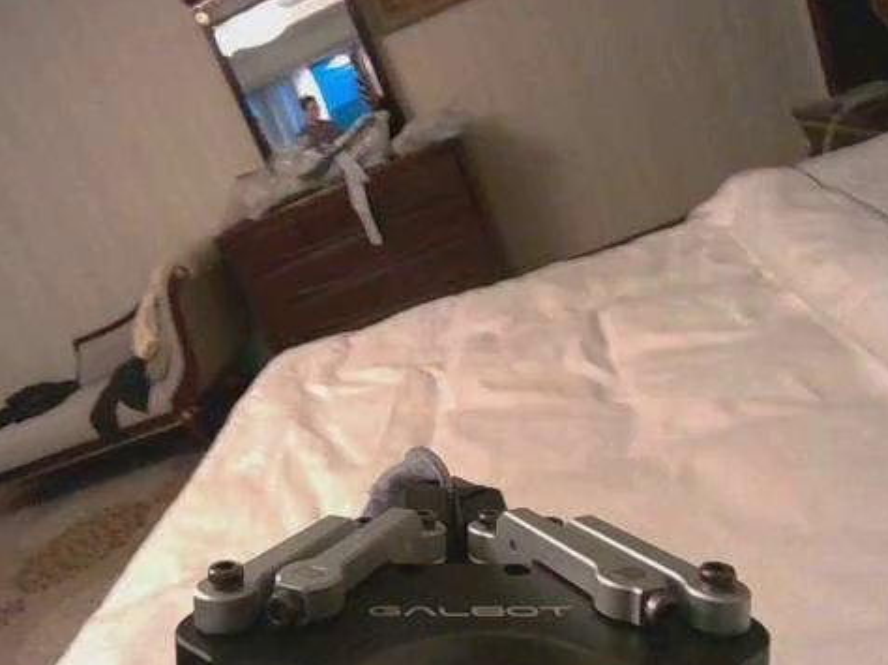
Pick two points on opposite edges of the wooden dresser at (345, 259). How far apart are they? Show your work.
Physical span ≈ 113.2 cm
Edges: (247, 299), (480, 206)
Span in the image = √((480 − 247)² + (299 − 206)²) = 251 px
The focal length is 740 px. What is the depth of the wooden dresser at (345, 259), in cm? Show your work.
Distance from the camera = focal length × physical span / span in the image = 740 × 113.2 / 251 = 333.7 cm
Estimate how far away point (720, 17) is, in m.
3.25
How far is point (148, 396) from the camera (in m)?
3.30
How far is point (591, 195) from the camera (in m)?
3.56
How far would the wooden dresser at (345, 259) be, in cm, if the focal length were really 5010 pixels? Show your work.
Distance from the camera = focal length × physical span / span in the image = 5010 × 113.2 / 251 = 2259.5 cm
